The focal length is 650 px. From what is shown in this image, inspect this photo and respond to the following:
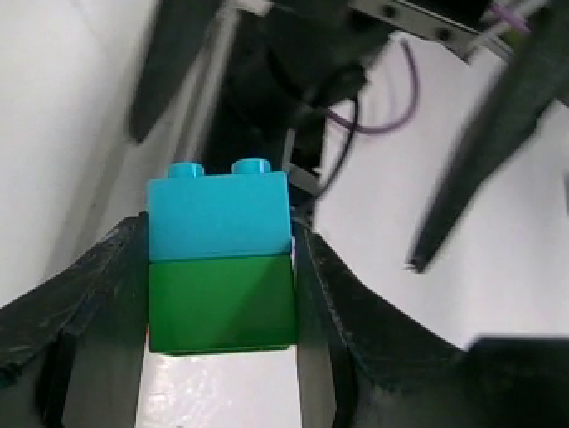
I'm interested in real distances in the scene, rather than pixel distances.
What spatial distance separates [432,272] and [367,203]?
0.09m

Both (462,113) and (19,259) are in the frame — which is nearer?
(19,259)

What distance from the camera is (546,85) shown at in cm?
16.5

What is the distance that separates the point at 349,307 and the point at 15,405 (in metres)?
0.05

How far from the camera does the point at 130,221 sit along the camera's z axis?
0.14 meters

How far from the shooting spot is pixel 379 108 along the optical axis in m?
0.66

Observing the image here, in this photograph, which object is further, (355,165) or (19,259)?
(355,165)

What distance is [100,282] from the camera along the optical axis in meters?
0.10

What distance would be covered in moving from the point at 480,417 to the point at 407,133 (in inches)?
25.68

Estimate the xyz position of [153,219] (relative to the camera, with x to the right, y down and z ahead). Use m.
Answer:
(-0.029, 0.001, 0.141)

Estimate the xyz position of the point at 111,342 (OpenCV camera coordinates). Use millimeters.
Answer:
(-29, 21, 108)

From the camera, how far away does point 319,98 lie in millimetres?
463

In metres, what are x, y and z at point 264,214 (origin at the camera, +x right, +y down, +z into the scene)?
(-0.004, 0.000, 0.143)

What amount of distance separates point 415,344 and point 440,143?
2.124ft

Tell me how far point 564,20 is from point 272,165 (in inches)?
15.09

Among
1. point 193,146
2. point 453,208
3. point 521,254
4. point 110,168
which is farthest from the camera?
point 521,254

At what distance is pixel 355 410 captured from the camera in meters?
0.07

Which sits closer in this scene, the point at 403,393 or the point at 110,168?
the point at 403,393

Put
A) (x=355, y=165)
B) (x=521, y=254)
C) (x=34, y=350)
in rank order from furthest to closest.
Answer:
(x=521, y=254) > (x=355, y=165) > (x=34, y=350)

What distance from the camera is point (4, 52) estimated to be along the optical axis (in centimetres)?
43.9

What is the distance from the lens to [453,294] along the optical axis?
623 millimetres

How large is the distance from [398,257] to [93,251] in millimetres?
494

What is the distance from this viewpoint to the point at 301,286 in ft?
0.43
